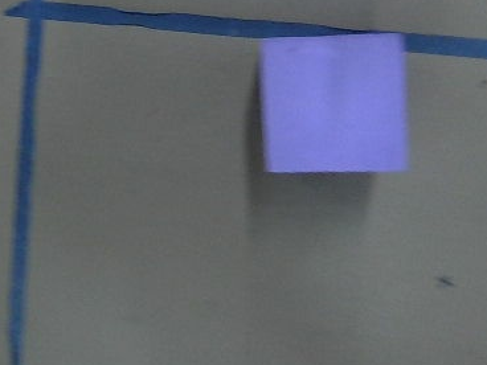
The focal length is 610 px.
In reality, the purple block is 2.4 inches wide.
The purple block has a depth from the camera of 10.5 inches.
